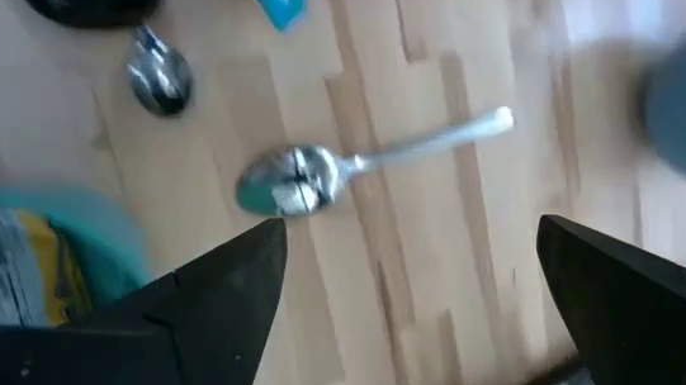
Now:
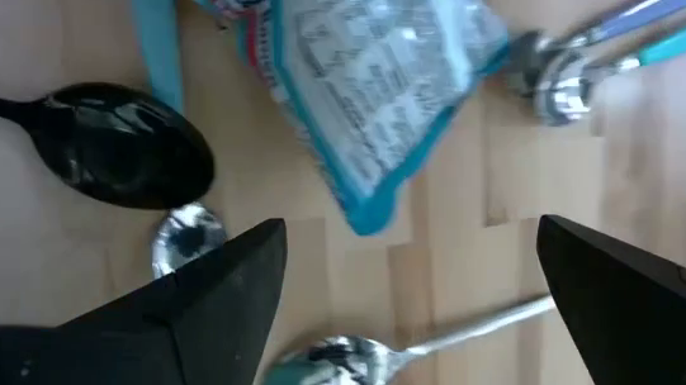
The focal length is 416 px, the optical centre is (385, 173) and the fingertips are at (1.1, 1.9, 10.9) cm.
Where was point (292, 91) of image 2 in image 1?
out of view
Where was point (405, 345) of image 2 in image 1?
[351, 154]
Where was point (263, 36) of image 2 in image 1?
out of view
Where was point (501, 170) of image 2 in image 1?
[413, 11]
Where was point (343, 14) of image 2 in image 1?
out of view
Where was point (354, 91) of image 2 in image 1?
out of view
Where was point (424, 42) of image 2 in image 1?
out of view
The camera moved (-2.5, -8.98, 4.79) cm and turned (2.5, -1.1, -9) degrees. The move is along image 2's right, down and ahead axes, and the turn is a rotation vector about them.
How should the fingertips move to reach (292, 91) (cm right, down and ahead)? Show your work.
Same point in image 1: out of view, so can't triangulate
Depth by eye ≈ 13.5 cm
Right of the camera = (x − centre x) × depth ÷ focal length = (292 − 385) × 13.5 ÷ 416 = -3.0 cm
Down from the camera = (y − centre y) × depth ÷ focal length = (91 − 173) × 13.5 ÷ 416 = -2.7 cm
From the fingertips = (right, down, depth) − fingertips = (-3.0, -2.7, 13.5) − (1.1, 1.9, 10.9) = (-4.1, -4.6, 2.6) cm
Would closing now pinch that exact spot? no
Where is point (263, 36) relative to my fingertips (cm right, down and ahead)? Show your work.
Same point in image 1: out of view, so can't triangulate
Depth by eye ≈ 13.9 cm
Right of the camera = (x − centre x) × depth ÷ focal length = (263 − 385) × 13.9 ÷ 416 = -4.1 cm
Down from the camera = (y − centre y) × depth ÷ focal length = (36 − 173) × 13.9 ÷ 416 = -4.6 cm
From the fingertips = (right, down, depth) − fingertips = (-4.1, -4.6, 13.9) − (1.1, 1.9, 10.9) = (-5.2, -6.5, 3.0) cm
Would closing now pinch that exact spot? no
